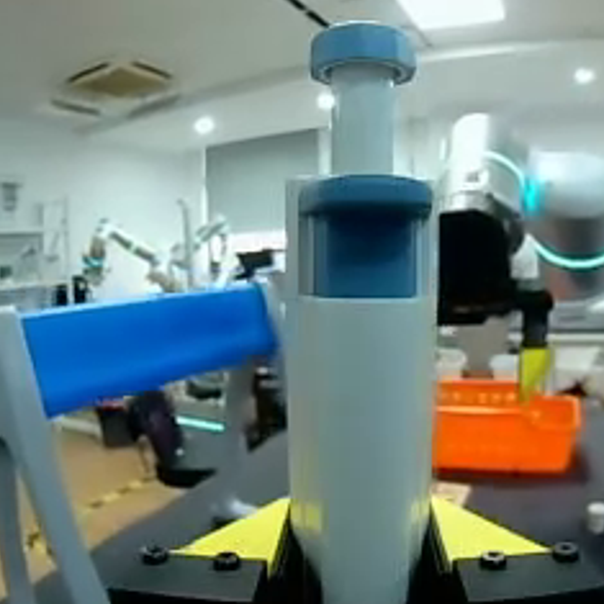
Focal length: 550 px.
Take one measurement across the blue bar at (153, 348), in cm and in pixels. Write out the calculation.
Physical size ≈ 6.5 cm
Edges: (140, 298), (162, 383)
Size in the image = √((162 − 140)² + (383 − 298)²) = 88 px
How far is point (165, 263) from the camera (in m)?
2.975
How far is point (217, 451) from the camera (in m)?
1.855
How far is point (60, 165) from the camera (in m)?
4.718
